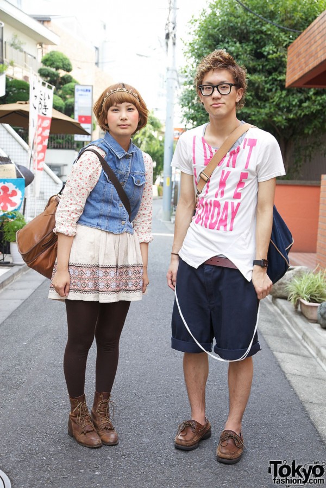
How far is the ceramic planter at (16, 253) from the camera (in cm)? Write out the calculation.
Edge pixels: (10, 242), (20, 265)
Real size: about 38.3 cm
Apparent size = sqrt((20 - 10)^2 + (265 - 242)^2) = 25 px
Focal length: about 560 px
Distance from the camera = focal length * real size / apparent size = 560 * 38.3 / 25 = 857.9 cm
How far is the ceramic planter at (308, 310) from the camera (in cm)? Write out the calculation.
Edge pixels: (300, 299), (316, 322)
Real size: about 31.6 cm
Apparent size = sqrt((316 - 300)^2 + (322 - 299)^2) = 28 px
Distance from the camera = focal length * real size / apparent size = 560 * 31.6 / 28 = 632.0 cm
